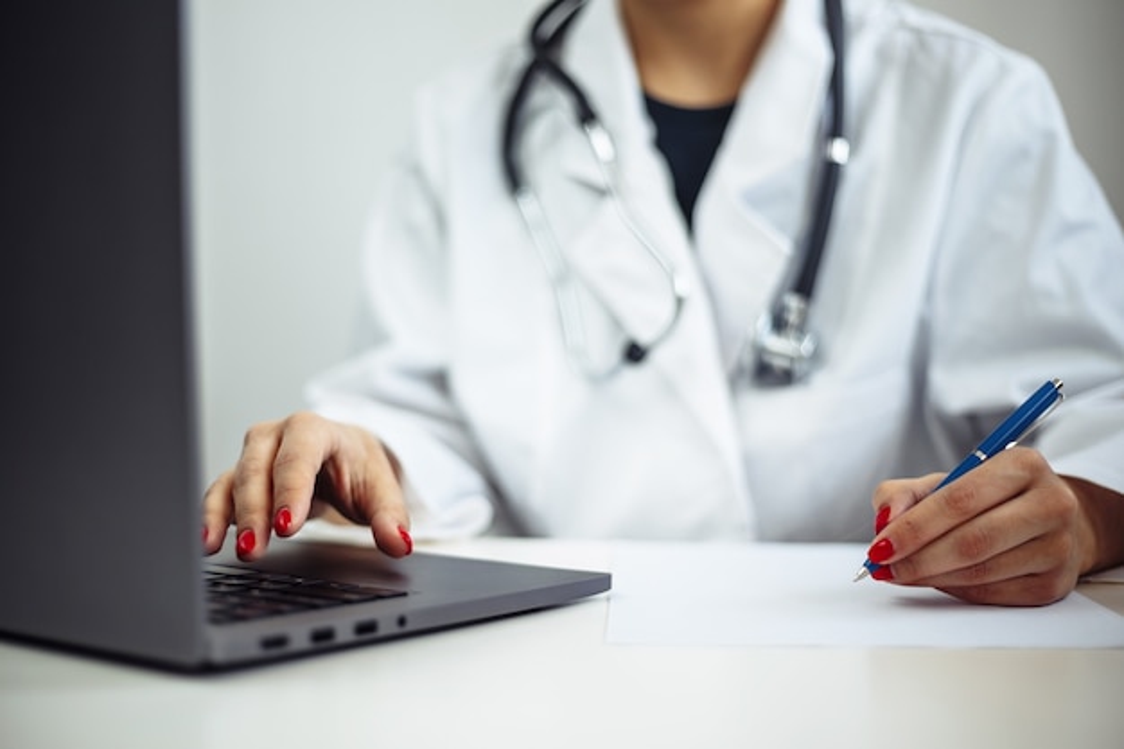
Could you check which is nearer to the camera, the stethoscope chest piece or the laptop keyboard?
The laptop keyboard
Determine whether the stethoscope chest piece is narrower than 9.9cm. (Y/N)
Y
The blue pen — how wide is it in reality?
1cm
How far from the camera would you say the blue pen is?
80cm
